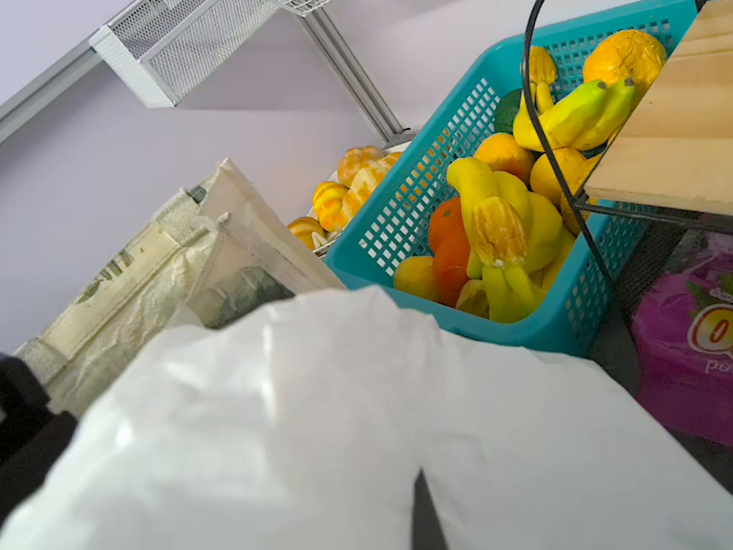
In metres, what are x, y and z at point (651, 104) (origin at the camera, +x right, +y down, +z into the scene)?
(0.153, -0.085, 0.245)

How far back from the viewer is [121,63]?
57.6 cm

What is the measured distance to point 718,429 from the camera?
248mm

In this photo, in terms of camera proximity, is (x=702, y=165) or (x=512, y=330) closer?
(x=702, y=165)

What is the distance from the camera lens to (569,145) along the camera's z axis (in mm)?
441

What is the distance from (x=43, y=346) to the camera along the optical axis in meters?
0.381

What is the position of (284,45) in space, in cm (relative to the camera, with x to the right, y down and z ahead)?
(-13.2, -35.2, 76.3)

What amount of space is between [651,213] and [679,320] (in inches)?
3.15

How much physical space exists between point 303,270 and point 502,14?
421 mm

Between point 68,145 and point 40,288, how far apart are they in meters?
0.179

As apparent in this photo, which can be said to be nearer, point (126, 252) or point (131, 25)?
point (126, 252)

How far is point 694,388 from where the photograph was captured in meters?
0.254

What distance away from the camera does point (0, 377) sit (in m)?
0.142

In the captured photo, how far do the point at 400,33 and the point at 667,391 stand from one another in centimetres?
58.0

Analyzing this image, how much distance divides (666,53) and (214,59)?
19.15 inches

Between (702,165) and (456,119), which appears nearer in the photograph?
(702,165)

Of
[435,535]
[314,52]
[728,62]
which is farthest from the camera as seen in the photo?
[314,52]

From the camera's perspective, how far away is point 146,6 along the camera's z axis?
0.627 meters

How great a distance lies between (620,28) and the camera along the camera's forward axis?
44.3 centimetres

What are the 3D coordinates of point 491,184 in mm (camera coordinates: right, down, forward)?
(106, -72, 400)

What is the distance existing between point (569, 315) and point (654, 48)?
250 millimetres

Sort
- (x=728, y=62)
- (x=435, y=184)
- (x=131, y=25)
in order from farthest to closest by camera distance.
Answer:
1. (x=131, y=25)
2. (x=435, y=184)
3. (x=728, y=62)

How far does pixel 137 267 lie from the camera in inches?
15.65
